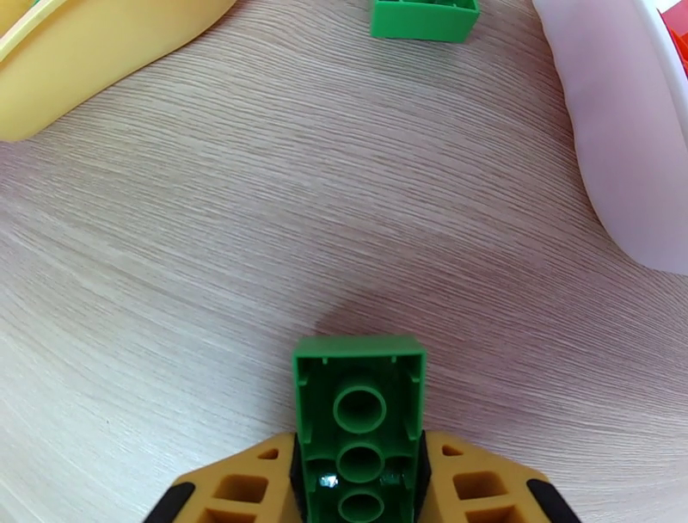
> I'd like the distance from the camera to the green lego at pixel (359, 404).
The green lego at pixel (359, 404) has a depth from the camera of 3.4 inches.
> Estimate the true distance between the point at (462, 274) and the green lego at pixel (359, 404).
The actual distance between the point at (462, 274) and the green lego at pixel (359, 404) is close to 1.9 inches.
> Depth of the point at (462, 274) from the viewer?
From where the picture was taken, the point at (462, 274) is about 4.1 inches away.
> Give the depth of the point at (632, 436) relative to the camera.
The point at (632, 436) has a depth from the camera of 4.3 inches.
